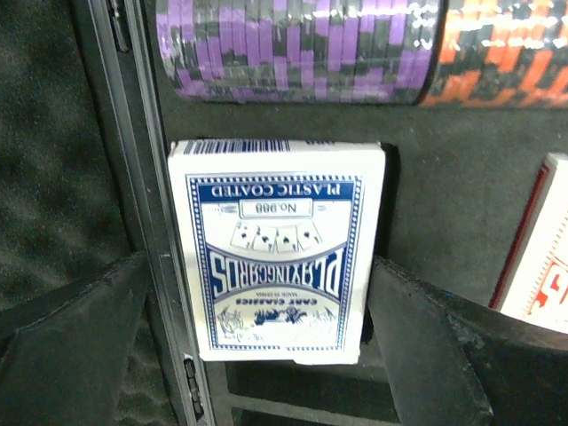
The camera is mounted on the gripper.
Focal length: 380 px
**Question:** I need to know: is the point at x=252, y=45 over 8in from the camera? Reply YES or NO.
**Answer:** NO

**Question:** How far away from the viewer does the point at x=385, y=361 sit? Use a full sentence.
**Answer:** From the lens, the point at x=385, y=361 is about 5.0in away.

**Question:** What depth does the camera see the point at x=307, y=281 at? Use a full sentence.
**Answer:** Along the camera's viewing axis, the point at x=307, y=281 is 5.4in out.

**Question:** Looking at this photo, is the point at x=39, y=124 or the point at x=553, y=100 farther from where the picture was taken? Use a full sentence.
**Answer:** Of the point at x=39, y=124 and the point at x=553, y=100, the more remote from the camera is the point at x=39, y=124.

**Question:** The point at x=100, y=275 — depth? Use a full sentence.
**Answer:** Along the camera's viewing axis, the point at x=100, y=275 is 4.4in out.

**Question:** Estimate how far from the lens the point at x=544, y=211 is. Use a full sentence.
**Answer:** The point at x=544, y=211 lies at roughly 4.6in from the camera.

